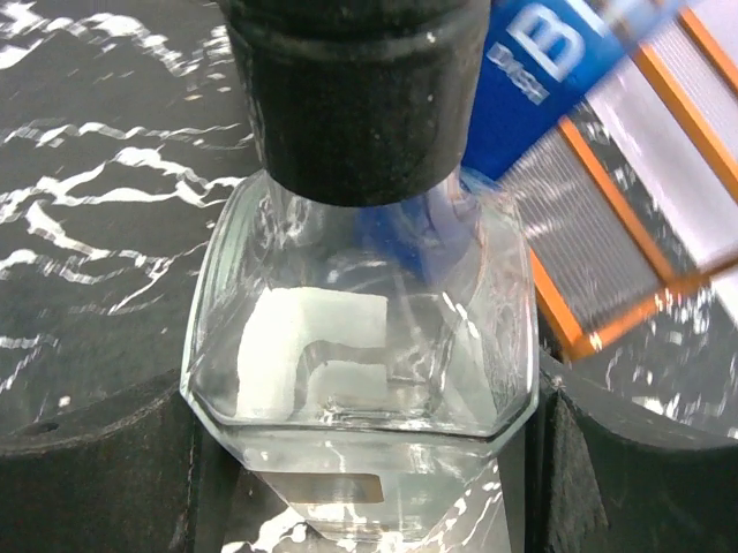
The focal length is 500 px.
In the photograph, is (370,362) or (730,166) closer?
(370,362)

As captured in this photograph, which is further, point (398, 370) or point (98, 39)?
point (98, 39)

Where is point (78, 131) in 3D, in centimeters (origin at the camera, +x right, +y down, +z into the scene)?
(-16.3, -8.1, 29.1)

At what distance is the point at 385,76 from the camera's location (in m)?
0.063

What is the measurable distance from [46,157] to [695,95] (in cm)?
42.4

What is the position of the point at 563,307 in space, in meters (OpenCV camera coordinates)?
(0.145, 0.023, 0.363)

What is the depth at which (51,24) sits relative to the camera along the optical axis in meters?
0.315

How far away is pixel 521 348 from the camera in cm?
9.4

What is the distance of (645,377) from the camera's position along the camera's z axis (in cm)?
40.5

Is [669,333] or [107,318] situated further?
[669,333]

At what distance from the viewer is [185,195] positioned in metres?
0.301

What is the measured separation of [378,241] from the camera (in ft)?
0.295

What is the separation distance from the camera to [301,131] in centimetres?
7.1

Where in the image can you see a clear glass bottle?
[361, 346]

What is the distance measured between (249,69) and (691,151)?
24.21 inches

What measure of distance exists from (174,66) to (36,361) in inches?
8.29

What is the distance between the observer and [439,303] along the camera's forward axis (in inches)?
3.68

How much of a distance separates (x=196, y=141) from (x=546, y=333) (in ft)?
0.914
